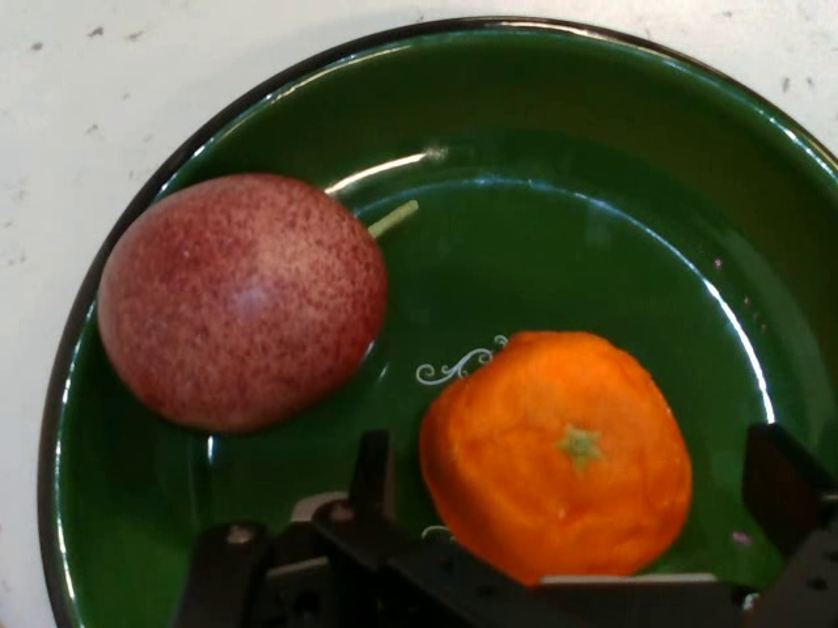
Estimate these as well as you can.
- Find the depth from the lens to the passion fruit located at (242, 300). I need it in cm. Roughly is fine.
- 17 centimeters.
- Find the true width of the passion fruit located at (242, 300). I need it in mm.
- 66 millimeters.
